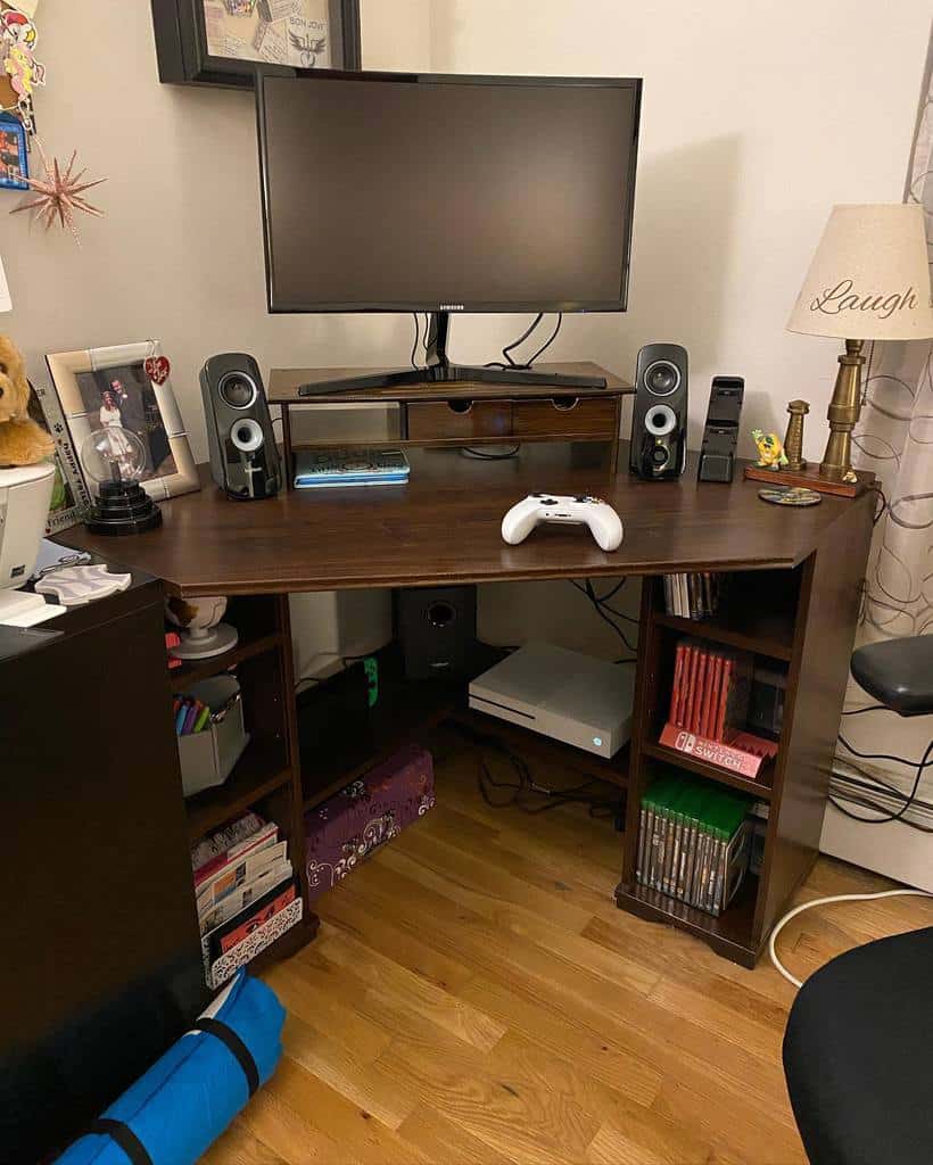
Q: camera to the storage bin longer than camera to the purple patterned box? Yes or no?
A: No.
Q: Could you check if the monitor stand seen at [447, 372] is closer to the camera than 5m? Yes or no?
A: Yes.
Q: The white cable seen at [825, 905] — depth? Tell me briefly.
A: Depth: 2.03m.
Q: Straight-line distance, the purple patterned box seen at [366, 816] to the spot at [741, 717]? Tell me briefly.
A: Roughly 0.62m in a straight line.
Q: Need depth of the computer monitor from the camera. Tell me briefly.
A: It's 1.87m away.
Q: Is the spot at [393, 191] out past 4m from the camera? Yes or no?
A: No.
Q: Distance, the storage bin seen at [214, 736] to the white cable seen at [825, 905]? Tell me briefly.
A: About 0.99m apart.
